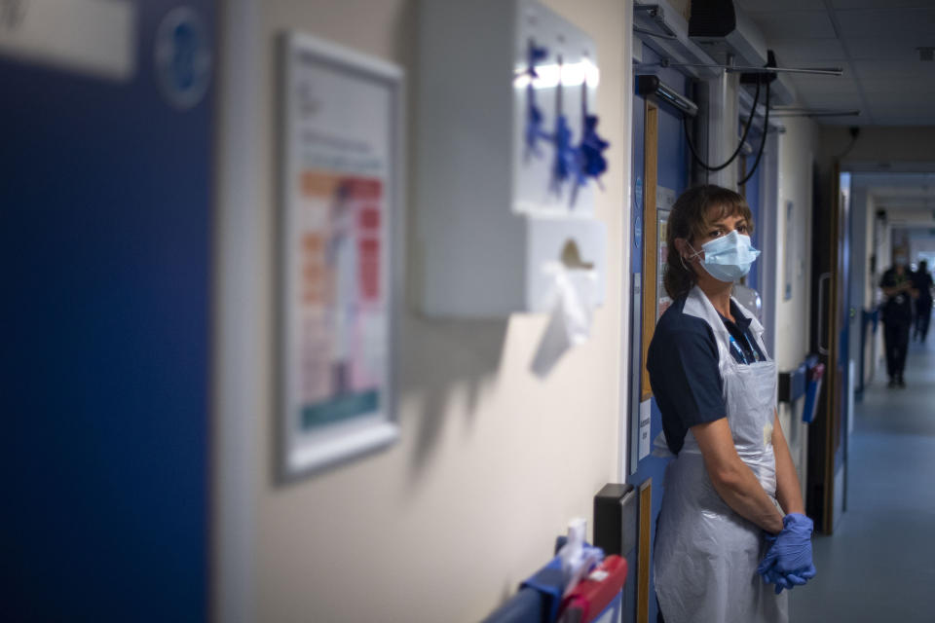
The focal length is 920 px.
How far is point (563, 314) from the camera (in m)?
1.108
